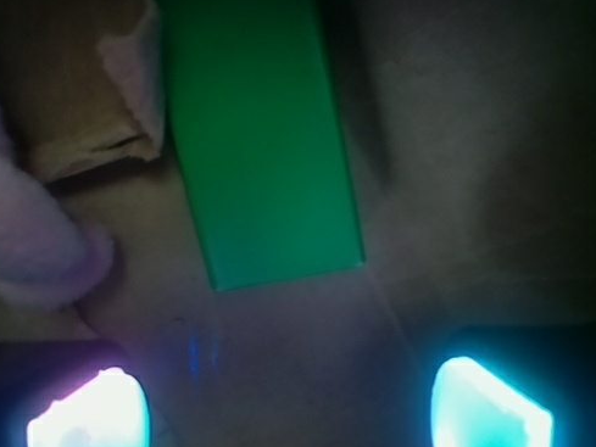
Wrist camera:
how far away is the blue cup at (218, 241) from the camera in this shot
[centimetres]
blue cup not visible
Give a pixel on the green block, and its distance along the optical axis in centimetres.
(256, 109), 7.4 cm
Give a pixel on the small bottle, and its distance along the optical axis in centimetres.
small bottle not found
